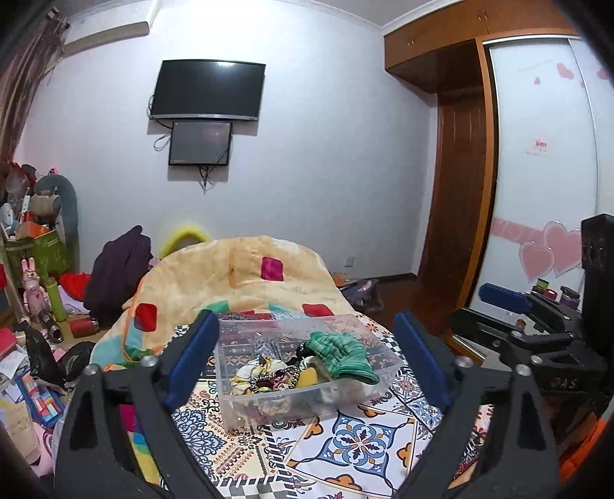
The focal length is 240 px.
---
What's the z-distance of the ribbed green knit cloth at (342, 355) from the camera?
28.6 cm
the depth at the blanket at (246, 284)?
74.8 cm
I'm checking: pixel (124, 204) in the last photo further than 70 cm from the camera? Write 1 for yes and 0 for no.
1
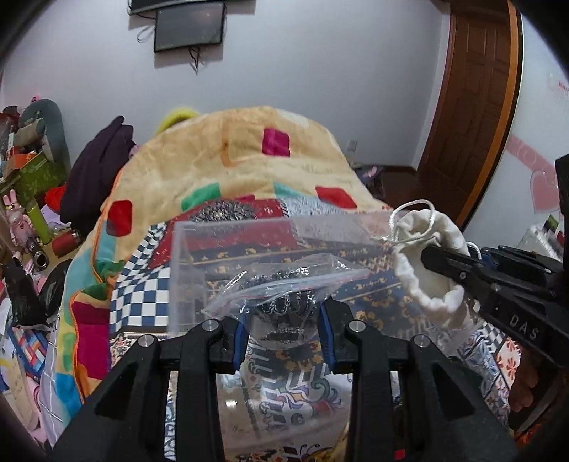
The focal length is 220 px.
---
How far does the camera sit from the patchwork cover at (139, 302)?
17.4 cm
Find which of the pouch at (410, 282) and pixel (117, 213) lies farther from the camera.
pixel (117, 213)
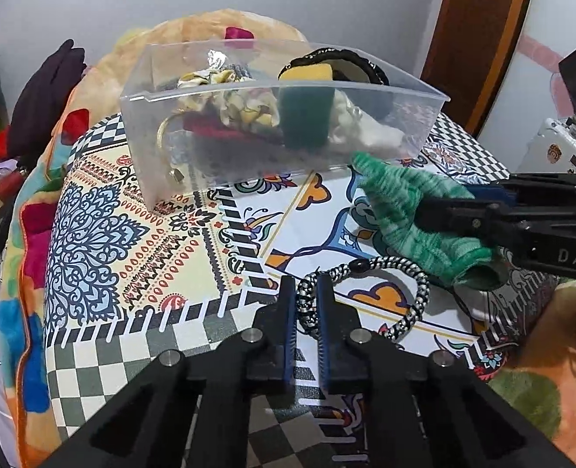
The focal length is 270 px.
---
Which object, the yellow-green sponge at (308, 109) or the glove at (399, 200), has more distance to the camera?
the yellow-green sponge
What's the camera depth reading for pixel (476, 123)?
99.1 cm
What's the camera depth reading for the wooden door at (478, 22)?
106.2 cm
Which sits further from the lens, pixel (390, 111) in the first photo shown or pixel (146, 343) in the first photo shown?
pixel (390, 111) in the first photo shown
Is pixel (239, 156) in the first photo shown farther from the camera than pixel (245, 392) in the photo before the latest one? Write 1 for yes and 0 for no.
1
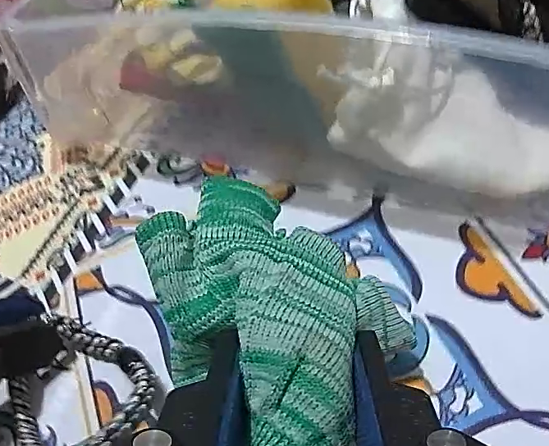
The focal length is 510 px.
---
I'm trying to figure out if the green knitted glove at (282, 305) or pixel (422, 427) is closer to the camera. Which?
pixel (422, 427)
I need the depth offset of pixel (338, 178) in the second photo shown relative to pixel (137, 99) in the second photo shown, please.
-32.5 cm
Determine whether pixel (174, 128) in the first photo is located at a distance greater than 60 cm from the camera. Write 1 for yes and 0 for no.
1
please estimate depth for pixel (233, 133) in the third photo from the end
54.6 cm
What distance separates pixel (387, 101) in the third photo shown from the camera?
16.7 cm
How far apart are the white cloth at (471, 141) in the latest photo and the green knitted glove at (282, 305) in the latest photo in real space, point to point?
7.9 cm
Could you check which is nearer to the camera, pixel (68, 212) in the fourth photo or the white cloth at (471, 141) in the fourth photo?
the white cloth at (471, 141) in the fourth photo
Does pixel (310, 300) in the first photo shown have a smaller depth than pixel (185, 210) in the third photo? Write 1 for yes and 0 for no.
0
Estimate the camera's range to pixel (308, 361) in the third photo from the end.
16.1 cm
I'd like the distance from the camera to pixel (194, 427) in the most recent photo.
8.3 cm
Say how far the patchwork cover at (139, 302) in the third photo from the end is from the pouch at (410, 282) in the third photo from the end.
23.7 cm
